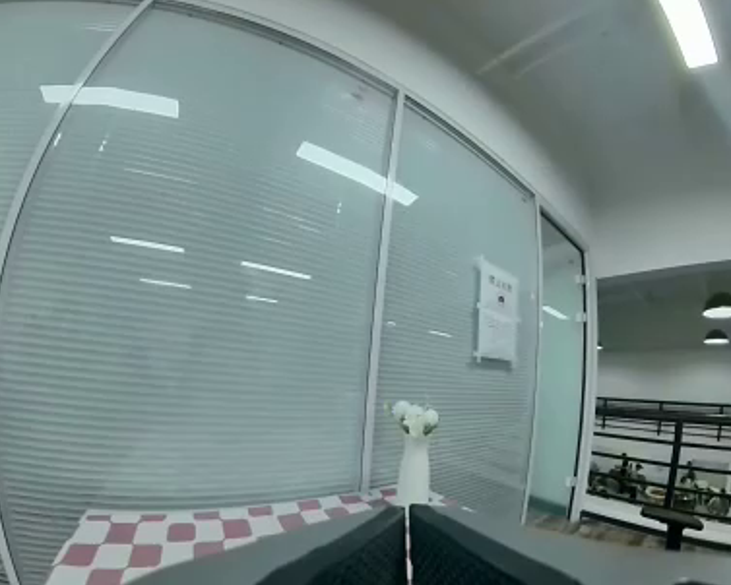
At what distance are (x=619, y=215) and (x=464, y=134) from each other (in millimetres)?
1863

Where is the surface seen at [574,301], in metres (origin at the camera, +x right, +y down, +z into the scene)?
(1.618, 0.007, 1.954)

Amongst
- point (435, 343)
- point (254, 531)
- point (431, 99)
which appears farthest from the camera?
point (431, 99)

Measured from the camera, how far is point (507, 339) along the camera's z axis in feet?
4.328

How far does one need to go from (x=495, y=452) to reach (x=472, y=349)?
53.8 cm

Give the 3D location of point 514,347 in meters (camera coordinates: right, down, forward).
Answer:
(0.758, 0.262, 1.346)

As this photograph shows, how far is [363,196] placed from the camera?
3.440 ft

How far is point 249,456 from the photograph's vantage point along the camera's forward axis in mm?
690

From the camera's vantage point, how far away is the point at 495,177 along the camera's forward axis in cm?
152.3

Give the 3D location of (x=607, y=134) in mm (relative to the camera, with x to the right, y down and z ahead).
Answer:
(1984, -1473, 1950)

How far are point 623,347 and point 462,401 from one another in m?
5.573

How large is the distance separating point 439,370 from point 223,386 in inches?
29.78

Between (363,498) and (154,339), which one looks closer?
(154,339)

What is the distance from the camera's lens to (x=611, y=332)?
4.560 metres

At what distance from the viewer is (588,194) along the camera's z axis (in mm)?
2336

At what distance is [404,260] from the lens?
1.081 m

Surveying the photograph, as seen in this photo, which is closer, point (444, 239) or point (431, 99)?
point (444, 239)

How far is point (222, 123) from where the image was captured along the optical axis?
0.842 meters

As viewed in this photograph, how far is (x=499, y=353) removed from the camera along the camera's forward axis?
1.273 m

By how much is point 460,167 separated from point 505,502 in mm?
1731

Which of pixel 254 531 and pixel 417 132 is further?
pixel 417 132

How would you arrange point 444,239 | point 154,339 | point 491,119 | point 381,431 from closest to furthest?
1. point 154,339
2. point 381,431
3. point 444,239
4. point 491,119

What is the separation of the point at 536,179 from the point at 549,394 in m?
1.437
